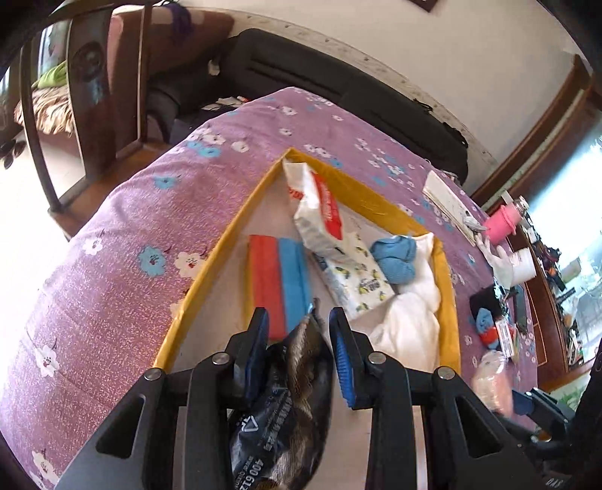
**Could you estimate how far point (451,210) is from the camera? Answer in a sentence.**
Looking through the camera, point (451,210) is about 482 mm away.

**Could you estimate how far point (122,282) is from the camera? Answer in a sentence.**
Looking through the camera, point (122,282) is about 123 mm away.

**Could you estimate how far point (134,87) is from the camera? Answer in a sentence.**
Looking through the camera, point (134,87) is about 431 mm away.

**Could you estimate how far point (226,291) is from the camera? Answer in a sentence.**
Looking through the camera, point (226,291) is about 156 mm away.

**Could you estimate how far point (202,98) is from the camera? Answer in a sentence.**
Looking through the camera, point (202,98) is about 945 mm away.

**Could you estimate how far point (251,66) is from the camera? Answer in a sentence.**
Looking through the camera, point (251,66) is about 1041 mm away.

